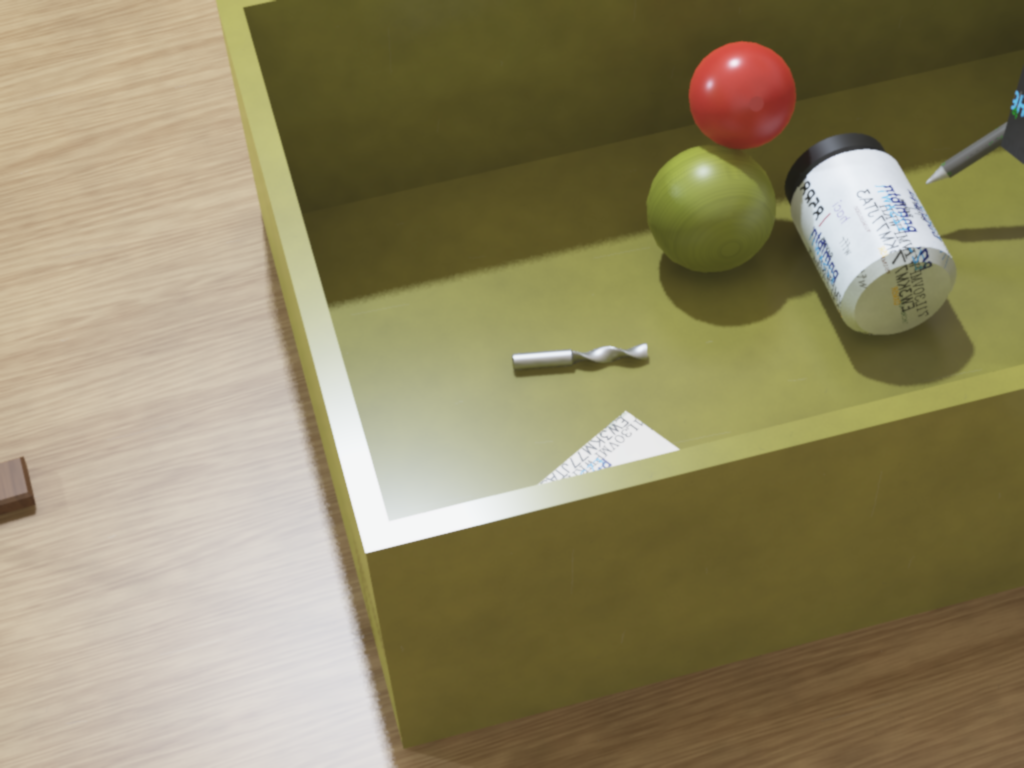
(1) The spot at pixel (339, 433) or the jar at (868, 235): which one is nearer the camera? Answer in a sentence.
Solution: Of the spot at pixel (339, 433) and the jar at (868, 235), the shallower in depth is the spot at pixel (339, 433).
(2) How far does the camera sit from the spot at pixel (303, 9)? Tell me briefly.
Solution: The spot at pixel (303, 9) sits 45 inches from the camera.
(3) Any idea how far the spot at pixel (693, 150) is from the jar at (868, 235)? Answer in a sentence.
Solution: distance from the spot at pixel (693, 150) to the jar at (868, 235) is roughly 5 inches
